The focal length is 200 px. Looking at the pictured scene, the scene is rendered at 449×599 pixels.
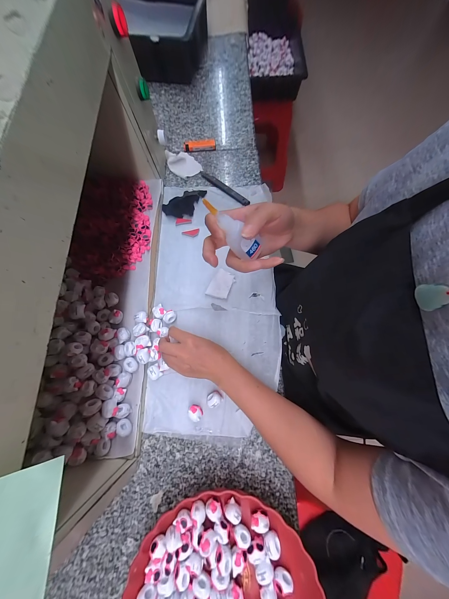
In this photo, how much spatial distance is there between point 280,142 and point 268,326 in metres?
1.30

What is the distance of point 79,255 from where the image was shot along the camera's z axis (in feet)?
1.27

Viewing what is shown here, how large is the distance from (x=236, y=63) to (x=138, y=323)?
843 millimetres

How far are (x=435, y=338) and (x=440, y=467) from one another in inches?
3.76

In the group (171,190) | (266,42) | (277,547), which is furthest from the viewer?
(266,42)

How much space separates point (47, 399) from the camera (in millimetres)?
276

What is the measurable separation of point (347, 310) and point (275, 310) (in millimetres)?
174

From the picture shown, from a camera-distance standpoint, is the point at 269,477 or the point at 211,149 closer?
the point at 269,477

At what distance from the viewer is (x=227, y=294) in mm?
383

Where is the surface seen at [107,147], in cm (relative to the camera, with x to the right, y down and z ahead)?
(-22.6, -29.3, 37.8)

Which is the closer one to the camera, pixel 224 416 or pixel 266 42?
pixel 224 416

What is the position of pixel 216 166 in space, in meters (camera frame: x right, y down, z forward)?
(-0.019, -0.328, 0.483)

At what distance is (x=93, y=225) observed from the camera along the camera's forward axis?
40.0 centimetres

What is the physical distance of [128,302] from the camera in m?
0.38

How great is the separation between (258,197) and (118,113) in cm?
29.5

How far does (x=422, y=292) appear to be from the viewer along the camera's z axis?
15.6cm

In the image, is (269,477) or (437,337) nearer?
(437,337)

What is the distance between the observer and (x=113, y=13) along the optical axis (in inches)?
10.54

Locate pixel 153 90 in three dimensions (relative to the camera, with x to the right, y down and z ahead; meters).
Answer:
(-0.205, -0.603, 0.564)

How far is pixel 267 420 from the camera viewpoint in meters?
0.28

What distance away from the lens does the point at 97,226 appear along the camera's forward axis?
401 millimetres

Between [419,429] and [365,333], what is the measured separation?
8.0cm

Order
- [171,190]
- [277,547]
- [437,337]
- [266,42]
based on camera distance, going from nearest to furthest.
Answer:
[437,337] < [277,547] < [171,190] < [266,42]
